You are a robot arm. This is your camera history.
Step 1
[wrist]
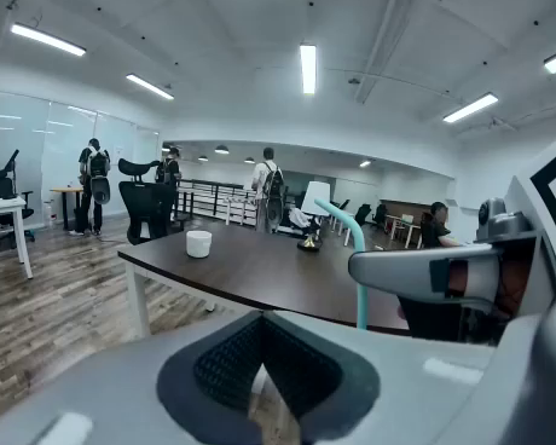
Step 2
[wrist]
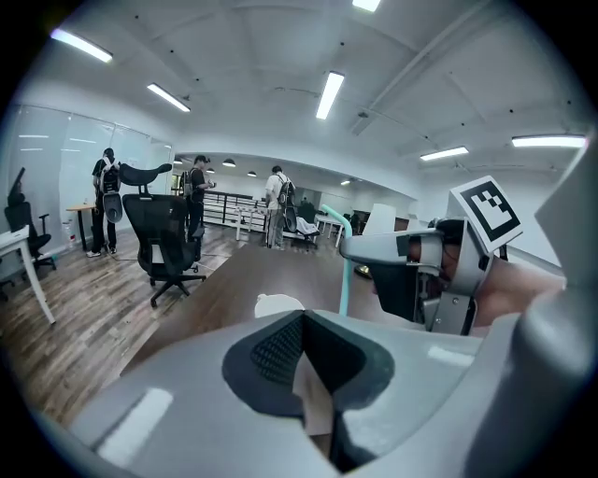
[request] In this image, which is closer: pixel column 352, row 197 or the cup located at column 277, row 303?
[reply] The cup located at column 277, row 303.
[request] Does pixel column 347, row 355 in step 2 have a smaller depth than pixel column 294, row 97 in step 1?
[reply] Yes.
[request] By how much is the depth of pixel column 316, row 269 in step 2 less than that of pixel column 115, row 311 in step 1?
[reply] 0.32 m.
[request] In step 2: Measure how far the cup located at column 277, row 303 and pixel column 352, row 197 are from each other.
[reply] 5.26 m.
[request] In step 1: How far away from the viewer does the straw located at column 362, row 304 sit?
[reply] 0.14 m.
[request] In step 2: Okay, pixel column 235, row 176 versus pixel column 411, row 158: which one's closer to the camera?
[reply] Pixel column 411, row 158.
